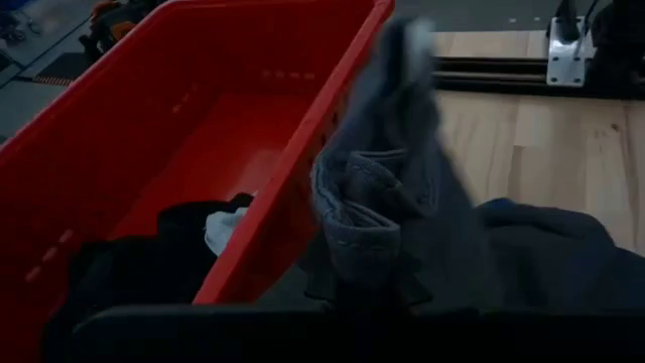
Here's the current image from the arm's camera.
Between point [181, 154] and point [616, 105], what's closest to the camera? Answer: point [616, 105]
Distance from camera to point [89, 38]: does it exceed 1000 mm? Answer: yes
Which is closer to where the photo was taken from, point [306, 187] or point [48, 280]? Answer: point [306, 187]
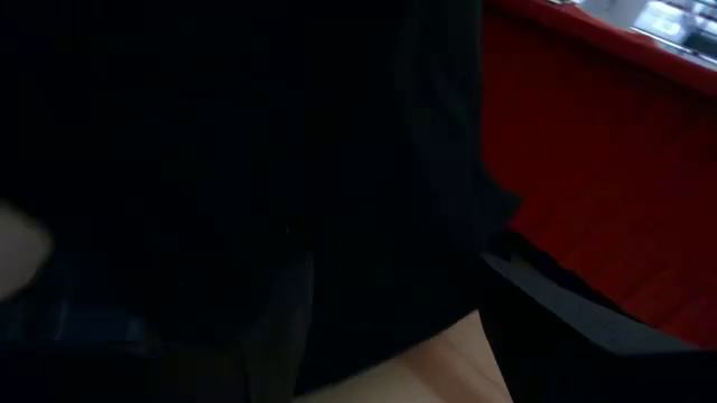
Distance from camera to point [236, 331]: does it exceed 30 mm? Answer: yes
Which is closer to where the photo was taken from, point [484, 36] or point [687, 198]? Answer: point [687, 198]
